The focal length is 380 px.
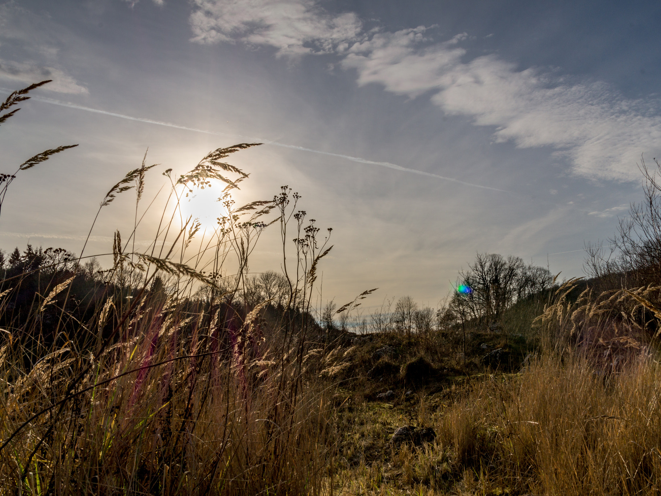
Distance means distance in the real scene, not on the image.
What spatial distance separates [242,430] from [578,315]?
321 inches

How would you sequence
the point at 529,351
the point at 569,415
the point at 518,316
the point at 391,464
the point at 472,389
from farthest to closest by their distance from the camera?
the point at 518,316, the point at 529,351, the point at 472,389, the point at 391,464, the point at 569,415

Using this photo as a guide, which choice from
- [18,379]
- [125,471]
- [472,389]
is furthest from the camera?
[472,389]

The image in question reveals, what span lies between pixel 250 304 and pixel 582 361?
3.10 meters

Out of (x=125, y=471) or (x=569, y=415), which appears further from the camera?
(x=569, y=415)

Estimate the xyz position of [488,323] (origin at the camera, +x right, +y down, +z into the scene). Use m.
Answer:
(5.38, 2.59, 12.96)

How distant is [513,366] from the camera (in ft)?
22.2

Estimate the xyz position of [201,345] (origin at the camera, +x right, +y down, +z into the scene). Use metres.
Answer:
(-0.78, 0.59, 2.33)

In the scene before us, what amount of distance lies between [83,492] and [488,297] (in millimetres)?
18676

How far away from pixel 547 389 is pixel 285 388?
7.85 feet

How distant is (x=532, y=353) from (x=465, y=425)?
10.5 ft

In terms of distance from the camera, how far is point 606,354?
13.0ft

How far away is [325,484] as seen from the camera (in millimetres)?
2179

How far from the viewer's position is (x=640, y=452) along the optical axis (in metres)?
2.38

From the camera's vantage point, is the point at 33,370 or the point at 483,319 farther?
the point at 483,319

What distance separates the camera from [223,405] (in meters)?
2.09

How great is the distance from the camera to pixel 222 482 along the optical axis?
5.90 feet

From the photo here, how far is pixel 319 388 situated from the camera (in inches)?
134

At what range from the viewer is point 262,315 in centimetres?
337

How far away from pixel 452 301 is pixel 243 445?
40.8ft

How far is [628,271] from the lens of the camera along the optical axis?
1452 cm

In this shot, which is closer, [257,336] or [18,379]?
[18,379]

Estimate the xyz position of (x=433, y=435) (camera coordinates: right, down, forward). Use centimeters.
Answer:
(111, 203, 411)
